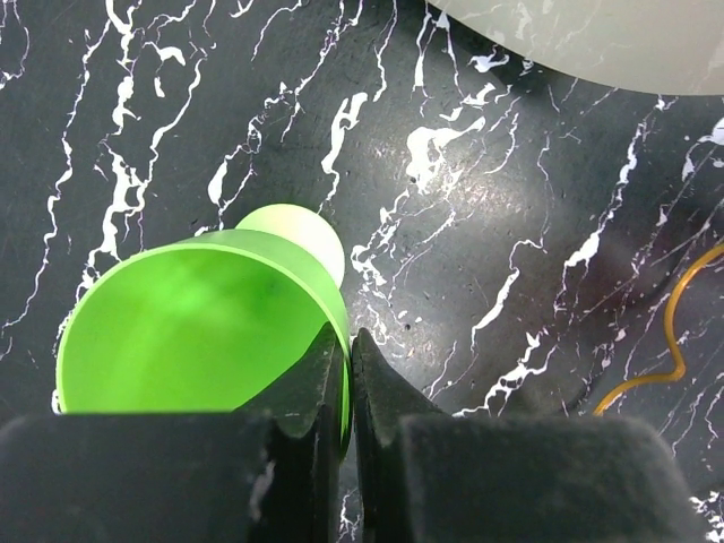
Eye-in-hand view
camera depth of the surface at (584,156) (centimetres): 27.5
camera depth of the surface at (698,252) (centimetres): 29.2
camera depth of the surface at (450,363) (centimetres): 30.8
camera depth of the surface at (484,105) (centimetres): 26.7
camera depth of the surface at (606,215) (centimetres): 28.5
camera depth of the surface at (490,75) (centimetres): 26.3
